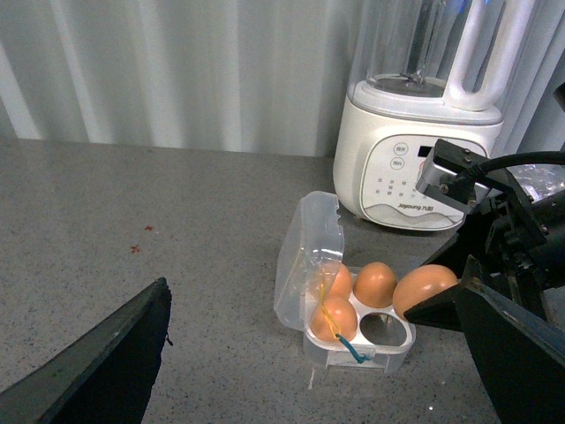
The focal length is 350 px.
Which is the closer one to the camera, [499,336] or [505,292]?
[499,336]

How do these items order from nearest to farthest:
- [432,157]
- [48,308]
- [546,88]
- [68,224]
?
[432,157] → [48,308] → [68,224] → [546,88]

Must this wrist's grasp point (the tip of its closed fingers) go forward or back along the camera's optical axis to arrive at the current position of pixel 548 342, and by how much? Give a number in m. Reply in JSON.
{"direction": "back", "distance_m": 0.030}

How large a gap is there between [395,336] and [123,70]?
659 millimetres

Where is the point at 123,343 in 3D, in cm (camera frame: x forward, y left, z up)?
(7.4, 3.4, -2.7)

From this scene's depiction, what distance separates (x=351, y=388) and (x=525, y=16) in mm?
425

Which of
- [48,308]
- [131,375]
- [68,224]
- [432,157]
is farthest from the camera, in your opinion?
[68,224]

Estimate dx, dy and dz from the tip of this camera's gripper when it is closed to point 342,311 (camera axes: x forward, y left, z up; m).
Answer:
(0.200, -0.042, -0.059)

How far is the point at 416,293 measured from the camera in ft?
0.91

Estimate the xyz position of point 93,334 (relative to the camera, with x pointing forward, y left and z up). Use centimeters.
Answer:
(7.4, 4.0, -2.5)

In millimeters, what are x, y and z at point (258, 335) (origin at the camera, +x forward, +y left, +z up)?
(348, 24, -117)

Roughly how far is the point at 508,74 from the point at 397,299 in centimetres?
31.2

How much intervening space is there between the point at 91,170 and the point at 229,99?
0.29 meters

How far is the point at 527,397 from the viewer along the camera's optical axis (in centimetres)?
7.6

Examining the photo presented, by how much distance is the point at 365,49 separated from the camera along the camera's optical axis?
488 mm

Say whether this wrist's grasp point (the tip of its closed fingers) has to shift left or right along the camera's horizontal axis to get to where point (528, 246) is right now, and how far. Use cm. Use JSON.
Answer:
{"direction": "right", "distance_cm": 14.3}

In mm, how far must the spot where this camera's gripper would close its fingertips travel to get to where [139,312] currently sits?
47

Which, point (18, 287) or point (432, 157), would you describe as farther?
point (18, 287)

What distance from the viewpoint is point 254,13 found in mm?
603

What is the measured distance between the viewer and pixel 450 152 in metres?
0.24

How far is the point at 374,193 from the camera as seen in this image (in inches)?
18.40

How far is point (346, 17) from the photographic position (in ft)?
1.95

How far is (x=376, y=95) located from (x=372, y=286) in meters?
0.26

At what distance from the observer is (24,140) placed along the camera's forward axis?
75.1 cm

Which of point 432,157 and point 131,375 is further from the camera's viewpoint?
point 432,157

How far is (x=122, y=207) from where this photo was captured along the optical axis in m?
0.54

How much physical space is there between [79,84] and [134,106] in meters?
0.11
